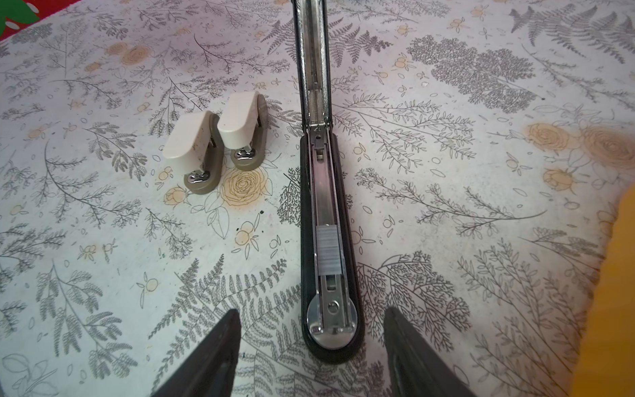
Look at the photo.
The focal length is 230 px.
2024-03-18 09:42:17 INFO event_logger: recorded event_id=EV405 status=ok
Q1. Is the point at (564, 11) at less than 0.5 m from the camera? Write 1 for yes and 0 for no.
A1. 1

Q2. From where the camera stands, is the point at (181, 10) or the long black stapler seen at (327, 191) closer? Answer in a sentence.
A2. When the point at (181, 10) and the long black stapler seen at (327, 191) are compared by distance to the camera, the closer is the long black stapler seen at (327, 191).

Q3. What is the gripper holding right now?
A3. Nothing, it's empty.

Q4. Depth of the point at (439, 86) from the viewer? A rough figure will do. Answer in a sentence.
A4. Seen from the camera, the point at (439, 86) lies at a depth of 0.22 m.

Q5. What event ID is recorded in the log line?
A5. EV405

Q6. The long black stapler seen at (327, 191) to the point at (181, 10), how far? A rough figure will do. Answer in a sentence.
A6. A string stretched from the long black stapler seen at (327, 191) to the point at (181, 10) would measure 0.39 m.

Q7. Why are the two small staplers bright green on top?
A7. They aren't green; the tops of the two small staplers are white or cream.

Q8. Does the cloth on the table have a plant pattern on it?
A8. Yes, the cloth is printed with leaves, branches and flowers.

